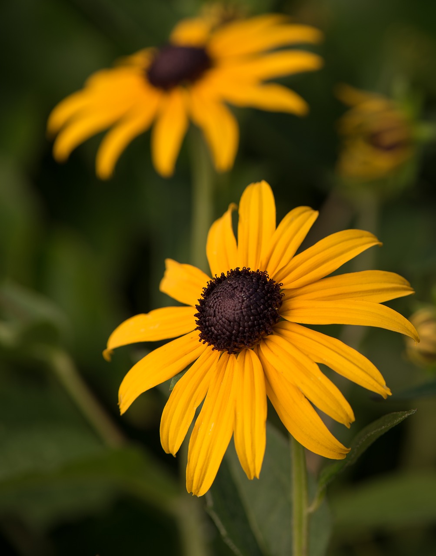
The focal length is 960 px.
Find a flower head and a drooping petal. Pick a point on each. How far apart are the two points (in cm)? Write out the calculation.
Flower head: at (260, 337), depth ~ 19.4 cm
Drooping petal: at (212, 428), depth ~ 18.4 cm
Difference across the image ~ 1.9 cm
Depth difference = 19.4 - 18.4 = 1.0 cm
Straight-line distance = sqrt(difference across the image**2 + depth difference**2) = sqrt(1.9**2 + 1.0**2) = 2.1 cm
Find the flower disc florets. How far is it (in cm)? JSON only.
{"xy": [238, 309], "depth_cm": 19.5}
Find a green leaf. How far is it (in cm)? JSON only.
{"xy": [360, 448], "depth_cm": 18.1}
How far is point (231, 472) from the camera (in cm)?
23.3
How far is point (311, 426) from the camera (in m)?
0.18
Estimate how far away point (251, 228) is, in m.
0.20
